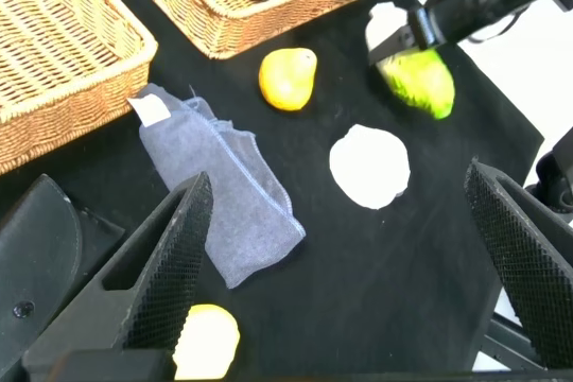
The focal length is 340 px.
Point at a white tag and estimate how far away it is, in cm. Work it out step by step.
Position in the image: (151, 109)
Endpoints: (138, 114), (160, 100)
Apparent span = sqrt((160 - 138)^2 + (114 - 100)^2) = 26 px
Physical span ≈ 2.4 cm
Depth = focal length * physical span / apparent span = 340 * 2.4 / 26 = 31.4 cm
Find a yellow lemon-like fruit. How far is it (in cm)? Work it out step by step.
Position in the image: (290, 64)
Endpoints: (281, 108), (291, 49)
Apparent span = sqrt((291 - 281)^2 + (108 - 49)^2) = 60 px
Physical span ≈ 6.9 cm
Depth = focal length * physical span / apparent span = 340 * 6.9 / 60 = 39.1 cm
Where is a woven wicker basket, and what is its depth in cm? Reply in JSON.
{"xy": [66, 49], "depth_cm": 32.9}
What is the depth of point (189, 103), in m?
0.358
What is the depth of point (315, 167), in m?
0.414
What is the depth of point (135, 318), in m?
0.065
